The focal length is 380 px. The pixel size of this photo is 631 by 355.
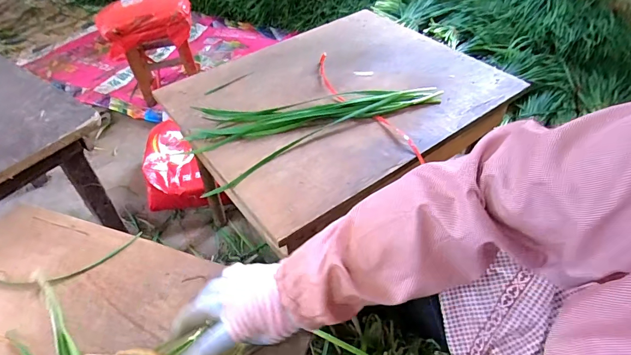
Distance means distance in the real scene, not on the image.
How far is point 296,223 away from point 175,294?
18.5 cm

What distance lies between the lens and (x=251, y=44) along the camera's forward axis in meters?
1.723

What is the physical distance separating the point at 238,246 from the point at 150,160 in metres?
0.320

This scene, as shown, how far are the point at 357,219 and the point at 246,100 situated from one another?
16.87 inches

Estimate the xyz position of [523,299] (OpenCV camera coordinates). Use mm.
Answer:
(222, 130, 407)

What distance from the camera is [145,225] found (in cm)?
104.6

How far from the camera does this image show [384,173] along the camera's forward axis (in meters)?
0.591

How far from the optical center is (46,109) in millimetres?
714

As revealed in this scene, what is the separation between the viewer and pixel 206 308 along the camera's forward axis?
1.276 feet

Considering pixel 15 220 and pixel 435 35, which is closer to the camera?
pixel 15 220

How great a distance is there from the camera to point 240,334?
0.383m

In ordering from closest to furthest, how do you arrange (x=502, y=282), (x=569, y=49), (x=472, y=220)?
1. (x=472, y=220)
2. (x=502, y=282)
3. (x=569, y=49)

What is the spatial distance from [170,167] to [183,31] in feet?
1.732

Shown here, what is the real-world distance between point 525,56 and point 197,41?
54.20 inches

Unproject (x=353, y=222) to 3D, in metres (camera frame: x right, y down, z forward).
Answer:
(0.040, 0.047, 0.401)

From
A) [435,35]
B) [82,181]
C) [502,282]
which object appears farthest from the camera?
[435,35]

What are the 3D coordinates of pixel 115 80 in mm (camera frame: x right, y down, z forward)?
(-812, -396, 1548)

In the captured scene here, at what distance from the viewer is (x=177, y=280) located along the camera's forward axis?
0.521 meters

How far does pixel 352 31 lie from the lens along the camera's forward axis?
95.9 centimetres

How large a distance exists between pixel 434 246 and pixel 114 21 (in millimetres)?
1247

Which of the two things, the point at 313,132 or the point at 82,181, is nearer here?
the point at 313,132

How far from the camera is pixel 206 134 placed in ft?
2.156

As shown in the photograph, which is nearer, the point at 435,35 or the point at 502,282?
the point at 502,282
